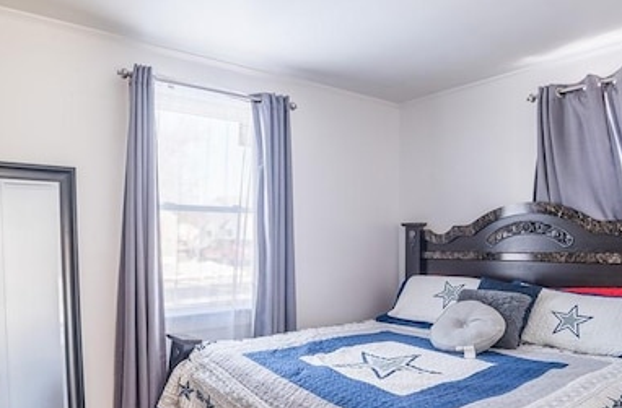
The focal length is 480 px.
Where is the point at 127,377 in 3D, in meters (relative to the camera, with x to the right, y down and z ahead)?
(-0.99, 0.94, 2.46)

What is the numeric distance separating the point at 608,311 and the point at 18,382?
298 cm

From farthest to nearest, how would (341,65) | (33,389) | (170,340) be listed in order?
(341,65) → (170,340) → (33,389)

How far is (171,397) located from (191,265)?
81 cm

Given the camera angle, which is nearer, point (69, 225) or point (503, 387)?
point (503, 387)

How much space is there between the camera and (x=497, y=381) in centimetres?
198

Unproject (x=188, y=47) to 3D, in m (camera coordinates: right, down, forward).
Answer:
(-0.73, -0.91, 2.89)

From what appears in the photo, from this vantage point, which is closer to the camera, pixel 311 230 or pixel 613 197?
pixel 613 197

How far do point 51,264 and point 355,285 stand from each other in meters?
2.25

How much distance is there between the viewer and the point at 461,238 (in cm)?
355

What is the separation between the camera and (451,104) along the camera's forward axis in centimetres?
386

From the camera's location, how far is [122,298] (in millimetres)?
2535

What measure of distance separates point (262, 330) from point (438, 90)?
7.48 ft

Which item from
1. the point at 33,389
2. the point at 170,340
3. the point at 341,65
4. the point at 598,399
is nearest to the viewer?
the point at 598,399

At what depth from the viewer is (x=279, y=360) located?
2.26m

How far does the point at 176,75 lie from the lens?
293cm

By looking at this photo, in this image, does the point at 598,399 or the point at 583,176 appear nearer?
the point at 598,399

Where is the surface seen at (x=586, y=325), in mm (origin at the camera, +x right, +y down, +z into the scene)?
(1415, 638, 2520)

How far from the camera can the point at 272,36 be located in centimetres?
278

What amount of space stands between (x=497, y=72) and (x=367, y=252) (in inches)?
62.8

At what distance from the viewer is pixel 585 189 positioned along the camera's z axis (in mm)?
3039

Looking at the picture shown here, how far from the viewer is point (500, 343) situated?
2.56 m

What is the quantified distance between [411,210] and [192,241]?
1.97m
